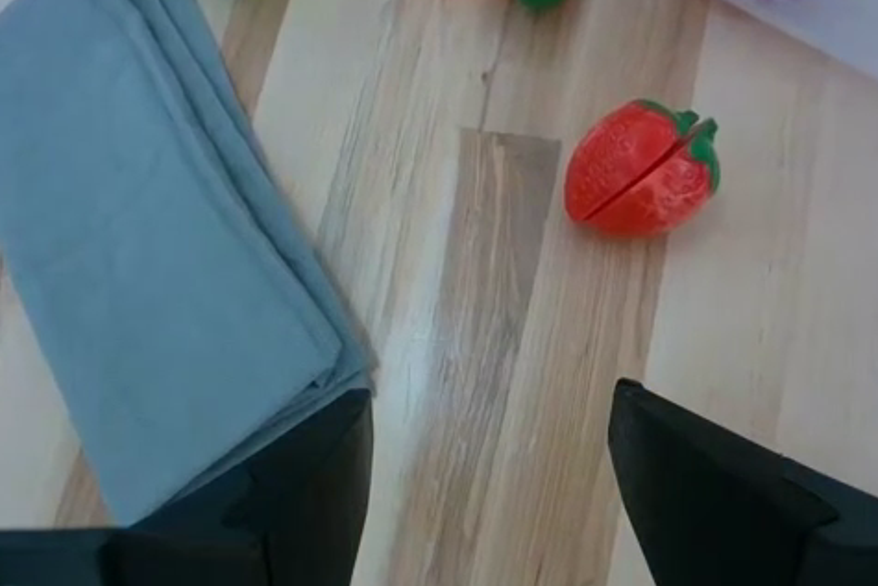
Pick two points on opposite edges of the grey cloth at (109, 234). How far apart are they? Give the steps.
Physical span: about 11.7 cm
Opposite edges: (13, 281), (261, 162)
Span in pixels = sqrt((261 - 13)^2 + (281 - 162)^2) = 275 px
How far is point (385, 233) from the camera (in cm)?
23.5
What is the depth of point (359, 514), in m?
0.094
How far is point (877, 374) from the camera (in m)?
0.192
